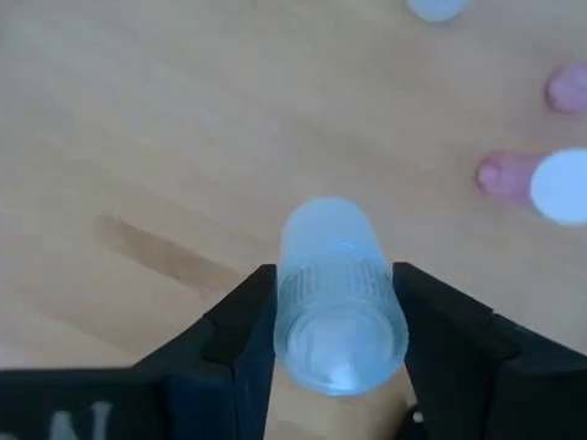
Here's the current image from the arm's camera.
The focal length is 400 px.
Input: Which of the two, the spot at (125, 293) or the pale bluish cap at pixel (327, 304), is further from the camera?
Output: spot at (125, 293)
Input: From this vantage point, how far off is the spot at (132, 146) (inches)? Round it. Leave out the unit.
Output: 8
Input: how much further is the spot at (329, 39) than the spot at (412, 323) from the cam
Report lengths in inches. Round it. Leave out the unit.
Output: 4
Input: Range to the spot at (448, 317) (inches)? Round it. Leave out the unit.
Output: 3
Input: does the camera sit more than 10 inches from the spot at (459, 187)
(yes/no)
Output: No.
